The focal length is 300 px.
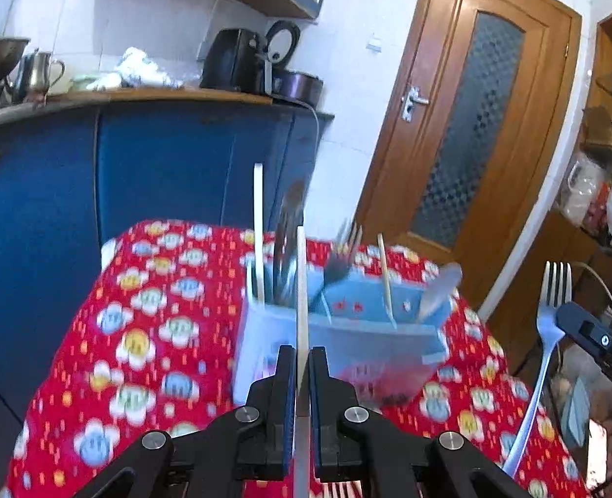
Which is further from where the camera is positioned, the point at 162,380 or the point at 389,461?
the point at 162,380

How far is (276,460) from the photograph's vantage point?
0.063 m

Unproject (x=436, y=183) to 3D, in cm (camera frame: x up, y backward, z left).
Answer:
(33.8, -138.9, -64.9)

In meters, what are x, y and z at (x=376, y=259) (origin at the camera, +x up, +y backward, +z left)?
(-0.019, -0.538, -0.127)

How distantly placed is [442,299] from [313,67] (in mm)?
1538

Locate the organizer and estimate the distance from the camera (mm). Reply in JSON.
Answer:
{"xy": [341, 333], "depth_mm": 198}

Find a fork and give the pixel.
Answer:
(549, 326)

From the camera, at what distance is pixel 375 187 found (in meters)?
1.508

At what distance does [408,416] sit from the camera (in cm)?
25.6

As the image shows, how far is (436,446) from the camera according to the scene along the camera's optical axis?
0.195ft

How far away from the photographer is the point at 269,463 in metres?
0.062

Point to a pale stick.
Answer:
(302, 284)

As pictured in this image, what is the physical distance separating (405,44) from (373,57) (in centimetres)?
18.5

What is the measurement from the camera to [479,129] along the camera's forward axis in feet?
3.970

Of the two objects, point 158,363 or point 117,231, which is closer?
point 158,363

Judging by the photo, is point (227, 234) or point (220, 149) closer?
point (227, 234)

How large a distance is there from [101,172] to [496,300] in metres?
1.728

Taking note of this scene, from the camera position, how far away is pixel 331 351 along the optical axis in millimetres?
205

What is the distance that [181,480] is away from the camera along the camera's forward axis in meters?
0.057

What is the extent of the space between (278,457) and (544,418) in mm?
416
